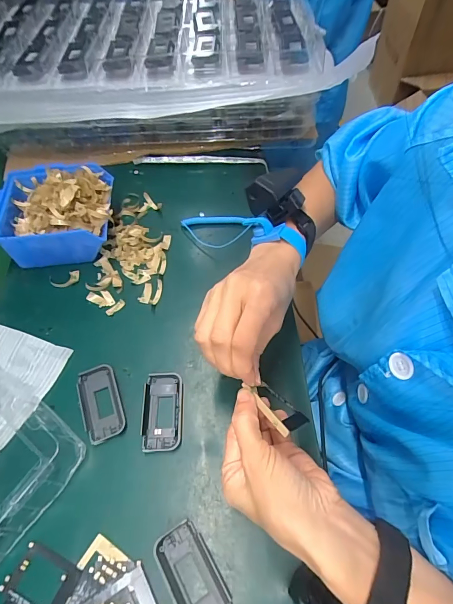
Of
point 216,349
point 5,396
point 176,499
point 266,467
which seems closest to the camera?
point 266,467

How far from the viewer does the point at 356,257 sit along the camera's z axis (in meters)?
0.365

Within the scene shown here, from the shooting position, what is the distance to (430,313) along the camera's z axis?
0.246m

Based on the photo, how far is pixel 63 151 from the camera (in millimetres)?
581

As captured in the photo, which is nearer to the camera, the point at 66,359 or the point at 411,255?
the point at 411,255

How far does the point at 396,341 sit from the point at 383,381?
3.5 cm

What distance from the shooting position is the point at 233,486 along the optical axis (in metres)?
0.268

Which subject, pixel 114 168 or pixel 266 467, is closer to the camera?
pixel 266 467

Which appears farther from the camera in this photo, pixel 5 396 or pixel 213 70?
pixel 213 70

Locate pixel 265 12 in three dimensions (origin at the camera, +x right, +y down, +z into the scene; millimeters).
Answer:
(62, -455, 559)

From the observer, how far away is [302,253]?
346 millimetres

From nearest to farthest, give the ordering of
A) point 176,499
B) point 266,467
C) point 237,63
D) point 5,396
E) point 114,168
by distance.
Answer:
point 266,467 → point 176,499 → point 5,396 → point 237,63 → point 114,168

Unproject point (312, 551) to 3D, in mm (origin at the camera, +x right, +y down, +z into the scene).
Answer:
(54, 155, 221)

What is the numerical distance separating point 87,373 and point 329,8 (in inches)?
32.56

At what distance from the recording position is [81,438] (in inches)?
13.39

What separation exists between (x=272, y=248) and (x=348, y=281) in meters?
0.103

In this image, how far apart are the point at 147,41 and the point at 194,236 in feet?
1.011

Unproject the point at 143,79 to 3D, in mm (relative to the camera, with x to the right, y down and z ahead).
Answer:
(-114, -304, 486)

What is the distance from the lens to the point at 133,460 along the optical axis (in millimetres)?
335

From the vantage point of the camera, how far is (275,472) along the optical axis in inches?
9.53

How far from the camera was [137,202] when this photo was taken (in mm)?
519

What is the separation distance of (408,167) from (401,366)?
0.530ft

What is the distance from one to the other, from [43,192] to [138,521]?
38.6 cm
